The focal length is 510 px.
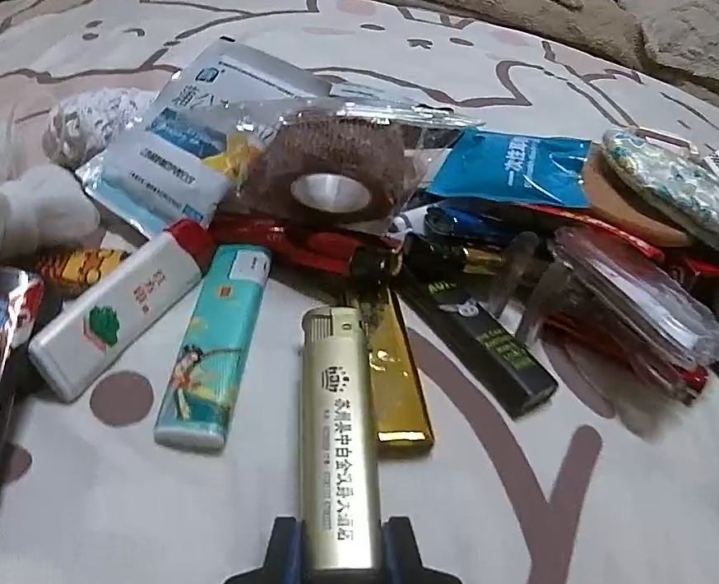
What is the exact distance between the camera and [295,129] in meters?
0.17

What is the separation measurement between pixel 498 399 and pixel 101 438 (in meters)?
0.12

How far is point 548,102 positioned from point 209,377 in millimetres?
349

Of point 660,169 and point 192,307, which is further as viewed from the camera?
point 660,169

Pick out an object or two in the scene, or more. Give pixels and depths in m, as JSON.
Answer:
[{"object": "teal lighter", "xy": [212, 353], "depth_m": 0.146}, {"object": "silver lighter", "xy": [337, 435], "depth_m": 0.125}, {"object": "white lighter", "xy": [122, 320], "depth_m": 0.148}, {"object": "brown tape roll", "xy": [336, 172], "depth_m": 0.164}, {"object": "gold lighter", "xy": [399, 377], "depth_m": 0.149}]

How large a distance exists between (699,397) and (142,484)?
0.665 ft

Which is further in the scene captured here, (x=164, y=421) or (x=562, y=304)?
(x=562, y=304)

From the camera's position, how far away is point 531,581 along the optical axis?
0.11m

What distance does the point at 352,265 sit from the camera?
17.8 centimetres

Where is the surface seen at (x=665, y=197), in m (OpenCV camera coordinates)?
(0.135, -0.049, 0.195)

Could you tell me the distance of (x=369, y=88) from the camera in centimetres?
32.6

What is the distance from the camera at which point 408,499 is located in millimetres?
124

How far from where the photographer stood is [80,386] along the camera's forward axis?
5.20 inches

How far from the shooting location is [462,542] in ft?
0.38

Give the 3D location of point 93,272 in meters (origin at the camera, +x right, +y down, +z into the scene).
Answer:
(-0.094, -0.011, 0.163)

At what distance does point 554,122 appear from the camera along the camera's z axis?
1.106ft

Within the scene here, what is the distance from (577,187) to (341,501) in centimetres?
16.2

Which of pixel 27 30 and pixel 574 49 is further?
pixel 574 49
